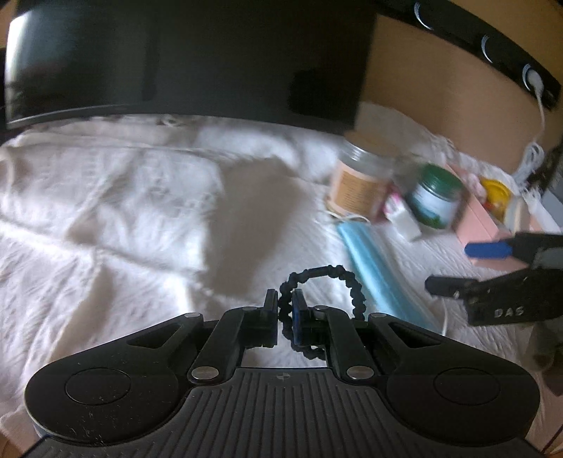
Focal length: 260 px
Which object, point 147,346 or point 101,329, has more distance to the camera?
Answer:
Point 101,329.
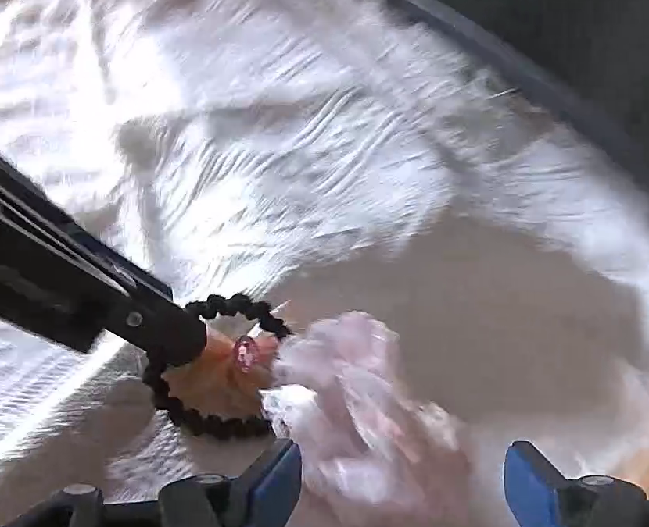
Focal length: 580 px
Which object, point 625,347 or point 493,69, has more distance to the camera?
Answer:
Point 493,69.
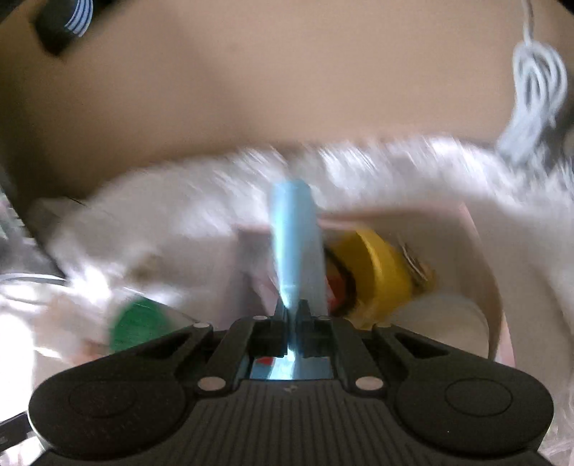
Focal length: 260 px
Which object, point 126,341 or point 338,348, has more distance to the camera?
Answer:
Point 126,341.
